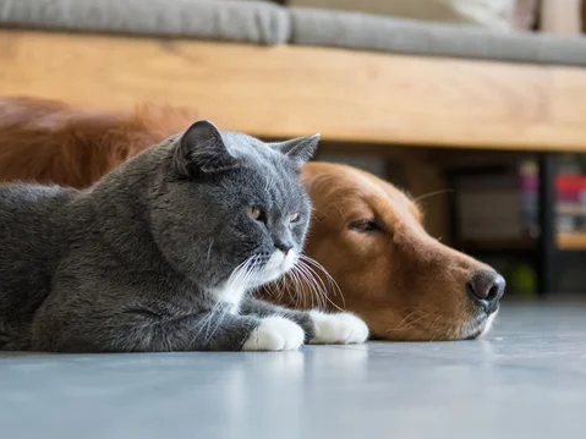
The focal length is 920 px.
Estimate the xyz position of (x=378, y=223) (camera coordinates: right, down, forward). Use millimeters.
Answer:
(142, 6, 1524)

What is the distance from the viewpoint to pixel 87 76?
2.13 m

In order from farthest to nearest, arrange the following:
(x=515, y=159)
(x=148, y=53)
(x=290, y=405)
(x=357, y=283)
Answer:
(x=515, y=159) > (x=148, y=53) > (x=357, y=283) > (x=290, y=405)

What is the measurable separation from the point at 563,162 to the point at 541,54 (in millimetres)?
2024

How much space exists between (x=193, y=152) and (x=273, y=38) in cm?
114

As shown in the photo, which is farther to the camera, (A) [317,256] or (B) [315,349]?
(A) [317,256]

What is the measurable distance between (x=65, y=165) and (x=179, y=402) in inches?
36.3

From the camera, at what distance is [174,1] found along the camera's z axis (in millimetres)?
2173

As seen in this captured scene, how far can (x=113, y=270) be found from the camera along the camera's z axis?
1.20 meters

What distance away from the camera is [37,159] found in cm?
163

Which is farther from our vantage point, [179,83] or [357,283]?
[179,83]

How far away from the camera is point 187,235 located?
1194mm

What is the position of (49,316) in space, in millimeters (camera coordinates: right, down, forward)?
(-314, 125, 1188)

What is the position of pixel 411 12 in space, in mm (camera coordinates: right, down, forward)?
(342, -595, 2657)

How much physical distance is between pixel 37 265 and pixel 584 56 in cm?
183

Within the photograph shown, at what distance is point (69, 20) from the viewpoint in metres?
2.09

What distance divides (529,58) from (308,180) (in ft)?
3.84

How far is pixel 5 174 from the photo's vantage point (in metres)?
1.63

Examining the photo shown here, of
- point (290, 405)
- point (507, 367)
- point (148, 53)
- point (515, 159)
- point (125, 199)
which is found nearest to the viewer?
point (290, 405)

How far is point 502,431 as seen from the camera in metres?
0.66

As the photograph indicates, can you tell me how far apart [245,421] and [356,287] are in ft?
2.65

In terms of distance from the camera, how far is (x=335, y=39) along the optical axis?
2306 mm

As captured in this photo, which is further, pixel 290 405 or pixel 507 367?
pixel 507 367
